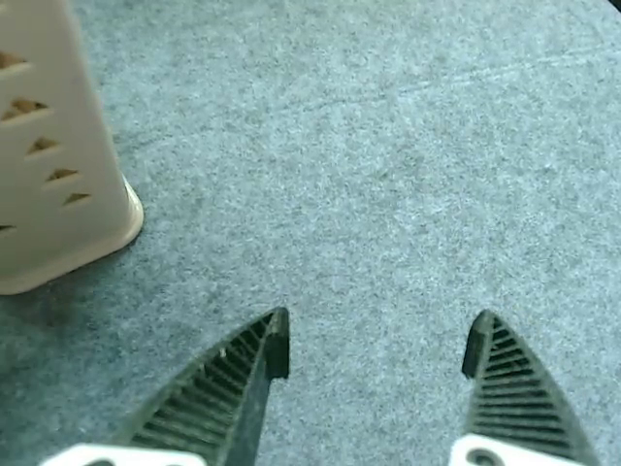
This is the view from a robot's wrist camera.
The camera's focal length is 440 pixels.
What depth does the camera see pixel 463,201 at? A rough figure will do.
0.25 meters.
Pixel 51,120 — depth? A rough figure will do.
0.13 meters.
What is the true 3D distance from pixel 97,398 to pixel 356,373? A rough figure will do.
0.11 meters.
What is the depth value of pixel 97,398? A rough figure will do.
0.17 meters.
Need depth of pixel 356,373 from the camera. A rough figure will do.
0.20 meters.
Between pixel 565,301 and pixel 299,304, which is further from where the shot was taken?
Pixel 565,301.
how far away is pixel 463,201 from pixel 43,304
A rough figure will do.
0.21 meters.
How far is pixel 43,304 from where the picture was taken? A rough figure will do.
0.18 meters.
